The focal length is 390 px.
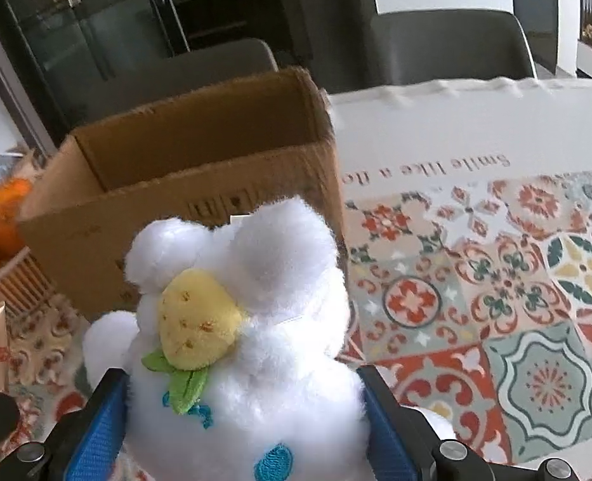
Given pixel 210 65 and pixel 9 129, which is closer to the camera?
pixel 210 65

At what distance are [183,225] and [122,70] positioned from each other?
5.331 ft

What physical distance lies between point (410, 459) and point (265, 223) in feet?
0.207

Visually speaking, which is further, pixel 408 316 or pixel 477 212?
pixel 477 212

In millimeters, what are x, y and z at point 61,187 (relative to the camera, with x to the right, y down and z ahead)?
(-205, -51, 299)

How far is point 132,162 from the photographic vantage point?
0.361 m

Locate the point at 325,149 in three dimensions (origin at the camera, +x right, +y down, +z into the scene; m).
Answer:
(0.018, -0.051, 0.217)

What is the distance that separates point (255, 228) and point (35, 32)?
69.80 inches

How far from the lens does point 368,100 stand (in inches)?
23.46

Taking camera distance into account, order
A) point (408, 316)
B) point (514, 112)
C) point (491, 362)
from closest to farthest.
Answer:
point (491, 362)
point (408, 316)
point (514, 112)

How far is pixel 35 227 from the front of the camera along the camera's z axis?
231 millimetres

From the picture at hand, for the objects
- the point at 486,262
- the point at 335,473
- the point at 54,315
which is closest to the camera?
the point at 335,473

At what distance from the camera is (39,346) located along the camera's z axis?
33.5cm

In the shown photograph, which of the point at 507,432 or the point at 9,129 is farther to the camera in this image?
the point at 9,129

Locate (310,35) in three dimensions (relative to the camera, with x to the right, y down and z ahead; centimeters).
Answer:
(8.7, -87.4, 150.8)

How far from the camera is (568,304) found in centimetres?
27.6

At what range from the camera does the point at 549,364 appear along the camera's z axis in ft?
0.799

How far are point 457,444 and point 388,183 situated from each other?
37.6 centimetres

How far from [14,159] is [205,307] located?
1.820 meters

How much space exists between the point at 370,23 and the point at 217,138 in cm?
47.1

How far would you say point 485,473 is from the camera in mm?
65

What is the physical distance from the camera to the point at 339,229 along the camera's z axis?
0.844 ft

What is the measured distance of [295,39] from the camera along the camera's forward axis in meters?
1.523
